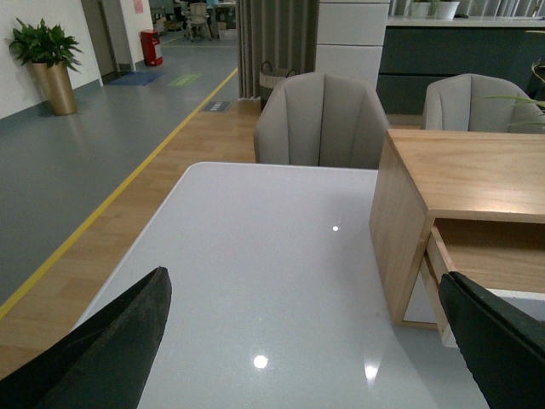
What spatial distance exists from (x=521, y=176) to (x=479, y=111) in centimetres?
96.0

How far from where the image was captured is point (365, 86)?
39.09 inches

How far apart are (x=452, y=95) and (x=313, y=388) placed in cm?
124.3

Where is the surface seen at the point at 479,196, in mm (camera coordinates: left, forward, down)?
(-249, 407, -16)

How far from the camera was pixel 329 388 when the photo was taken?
43.0 centimetres

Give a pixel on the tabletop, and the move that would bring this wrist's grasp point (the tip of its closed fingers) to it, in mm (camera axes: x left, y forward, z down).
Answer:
[255, 256], offset (42, 552, 68)

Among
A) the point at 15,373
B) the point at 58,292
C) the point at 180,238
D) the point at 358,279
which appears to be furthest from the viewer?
the point at 58,292

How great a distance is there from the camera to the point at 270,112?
99.2cm

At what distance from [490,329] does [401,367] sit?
43.0cm

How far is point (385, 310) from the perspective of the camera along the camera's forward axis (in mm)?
530

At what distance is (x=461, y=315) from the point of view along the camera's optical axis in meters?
0.090

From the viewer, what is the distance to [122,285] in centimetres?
58.1

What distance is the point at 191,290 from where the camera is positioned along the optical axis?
57.4 cm

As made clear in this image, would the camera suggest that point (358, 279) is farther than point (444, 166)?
Yes

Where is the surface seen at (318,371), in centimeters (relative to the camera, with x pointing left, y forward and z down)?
(-6.2, 45.0, 21.5)

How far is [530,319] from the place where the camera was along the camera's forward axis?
0.077 m

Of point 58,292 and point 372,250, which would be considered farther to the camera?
point 58,292

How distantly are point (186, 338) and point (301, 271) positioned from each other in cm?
22.7
